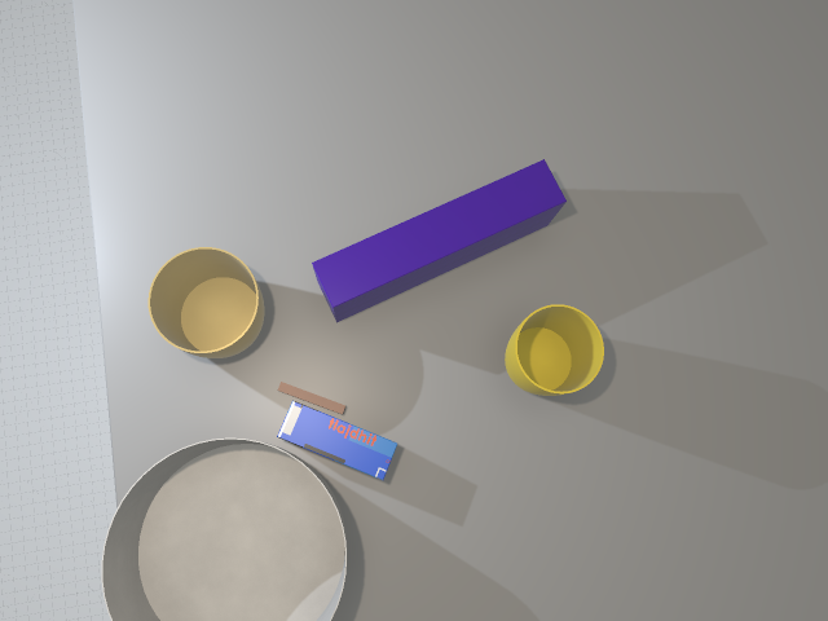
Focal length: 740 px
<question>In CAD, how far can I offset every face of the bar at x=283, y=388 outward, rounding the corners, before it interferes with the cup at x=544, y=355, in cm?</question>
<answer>Approximately 17.3 cm.</answer>
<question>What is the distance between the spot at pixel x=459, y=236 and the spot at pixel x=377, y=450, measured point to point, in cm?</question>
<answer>Approximately 22.7 cm.</answer>
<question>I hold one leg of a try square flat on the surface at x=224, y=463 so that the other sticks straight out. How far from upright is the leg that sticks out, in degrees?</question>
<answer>Approximately 0°.</answer>
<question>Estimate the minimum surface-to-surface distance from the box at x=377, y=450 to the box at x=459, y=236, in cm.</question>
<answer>Approximately 9.5 cm.</answer>
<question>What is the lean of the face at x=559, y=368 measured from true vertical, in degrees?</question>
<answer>Approximately 90°.</answer>
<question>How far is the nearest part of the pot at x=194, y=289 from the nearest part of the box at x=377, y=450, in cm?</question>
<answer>Approximately 7.2 cm.</answer>
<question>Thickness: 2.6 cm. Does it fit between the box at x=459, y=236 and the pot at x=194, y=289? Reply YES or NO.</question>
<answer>YES.</answer>
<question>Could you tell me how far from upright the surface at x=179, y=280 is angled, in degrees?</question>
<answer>Approximately 5°.</answer>
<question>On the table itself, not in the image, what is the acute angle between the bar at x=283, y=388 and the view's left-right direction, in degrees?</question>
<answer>Approximately 20°.</answer>
